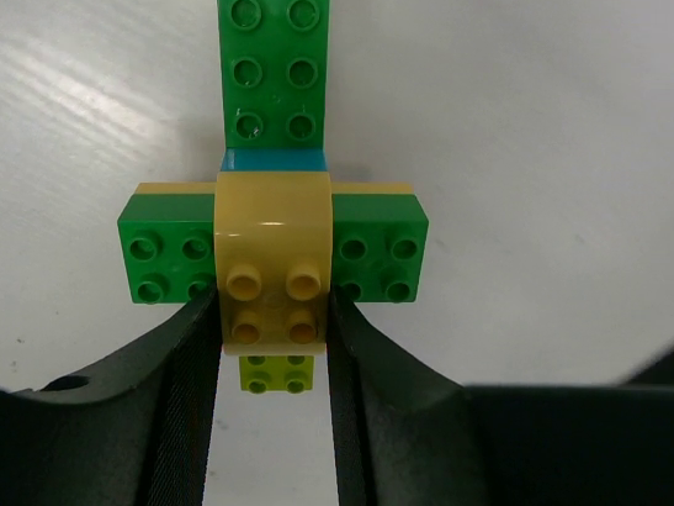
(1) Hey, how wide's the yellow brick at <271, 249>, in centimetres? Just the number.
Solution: 3.1
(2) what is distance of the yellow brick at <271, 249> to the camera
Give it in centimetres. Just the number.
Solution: 12.8
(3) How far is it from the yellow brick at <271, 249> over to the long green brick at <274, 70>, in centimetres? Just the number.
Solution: 5.2
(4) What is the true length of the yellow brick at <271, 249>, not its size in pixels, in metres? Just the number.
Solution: 0.056
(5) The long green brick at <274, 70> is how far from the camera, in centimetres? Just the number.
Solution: 13.9
